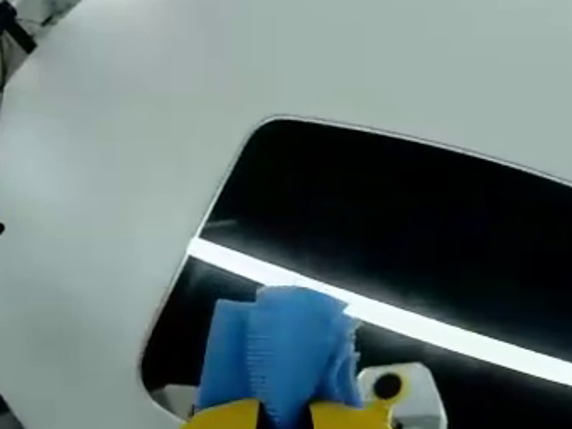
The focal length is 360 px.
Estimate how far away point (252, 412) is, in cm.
9.6
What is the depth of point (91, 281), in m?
0.197
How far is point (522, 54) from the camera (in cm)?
16.2
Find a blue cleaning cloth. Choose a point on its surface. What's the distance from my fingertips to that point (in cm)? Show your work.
Where the fingertips would meet: at (295, 389), depth ≈ 12.8 cm
Blue cleaning cloth: at (282, 348), depth ≈ 11.1 cm
Ahead = object depth − fingertip depth = 11.1 − 12.8 = -1.7 cm
Right of the fingertips ≈ -0.6 cm
Down from the fingertips ≈ -2.2 cm
Distance = √(ahead² + right² + down²) = √((-1.7)² + (-0.6)² + (-2.2)²) = 2.8 cm
